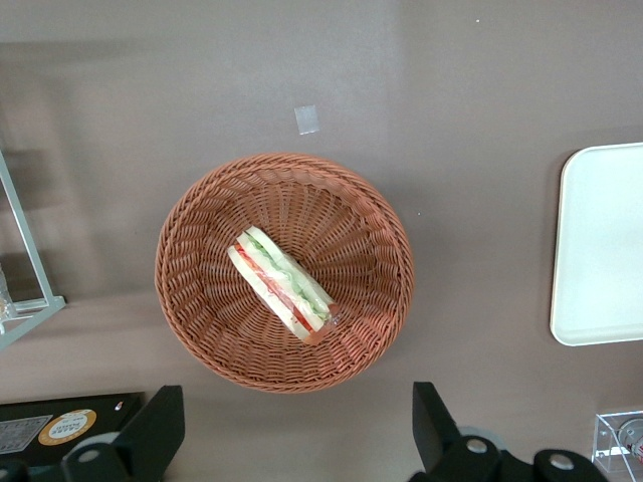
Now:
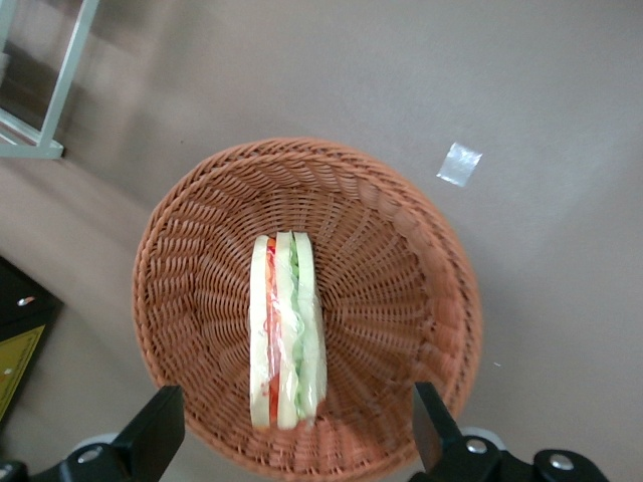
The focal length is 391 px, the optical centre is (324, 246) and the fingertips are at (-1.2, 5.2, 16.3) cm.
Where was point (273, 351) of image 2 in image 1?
[284, 298]
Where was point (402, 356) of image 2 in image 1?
[363, 252]
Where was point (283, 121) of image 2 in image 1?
[187, 172]
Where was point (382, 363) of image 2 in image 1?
[356, 265]
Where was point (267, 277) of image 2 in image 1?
[250, 266]
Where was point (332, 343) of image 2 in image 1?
[319, 277]
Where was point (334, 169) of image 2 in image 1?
[238, 177]
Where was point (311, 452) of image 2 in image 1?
[357, 346]
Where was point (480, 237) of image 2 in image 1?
[352, 150]
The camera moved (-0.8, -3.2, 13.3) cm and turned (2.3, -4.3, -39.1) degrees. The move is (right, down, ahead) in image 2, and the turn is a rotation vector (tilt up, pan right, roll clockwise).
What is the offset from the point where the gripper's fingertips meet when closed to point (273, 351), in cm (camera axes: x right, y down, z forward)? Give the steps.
In image 1: (284, 298)
Lens distortion: small
Without the rotation = (284, 298) rotated by (-2.3, 4.3, 39.1) degrees = (282, 285)
Shift in y = 285 − 351 = -66 px
Pixels from centre = 285 − 246 = 39 px
Depth = (focal length × move down − pixels from centre × move ahead) ÷ shift = (391 × (-3.2) − 39 × 13.3) ÷ (-66) = (-1251.2 − 518.7) ÷ (-66) = -1769.9 ÷ (-66) = 26.8 cm
Right of the camera = (x − centre x) × depth ÷ focal length = (273 − 324) × 26.8 ÷ 391 = -3.5 cm
Down from the camera = (y − centre y) × depth ÷ focal length = (351 − 246) × 26.8 ÷ 391 = 7.2 cm
Offset = (right, down, depth) − fingertips = (-3.5, 7.2, 26.8) − (-1.2, 5.2, 16.3) = (-2.3, 2.0, 10.5) cm
Between the fingers? no
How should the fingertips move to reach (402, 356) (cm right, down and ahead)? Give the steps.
In image 1: (363, 252)
Lens distortion: small
Without the rotation = (363, 252) rotated by (-2.3, 4.3, 39.1) degrees = (373, 300)
Shift in y = 300 − 356 = -56 px
Pixels from centre = 300 − 246 = 54 px
Depth = (focal length × move down − pixels from centre × move ahead) ÷ shift = (391 × (-3.2) − 54 × 13.3) ÷ (-56) = (-1251.2 − 718.2) ÷ (-56) = -1969.4 ÷ (-56) = 35.2 cm
Right of the camera = (x − centre x) × depth ÷ focal length = (402 − 324) × 35.2 ÷ 391 = 7.0 cm
Down from the camera = (y − centre y) × depth ÷ focal length = (356 − 246) × 35.2 ÷ 391 = 9.9 cm
Offset = (right, down, depth) − fingertips = (7.0, 9.9, 35.2) − (-1.2, 5.2, 16.3) = (8.2, 4.7, 18.9) cm
Between the fingers? no
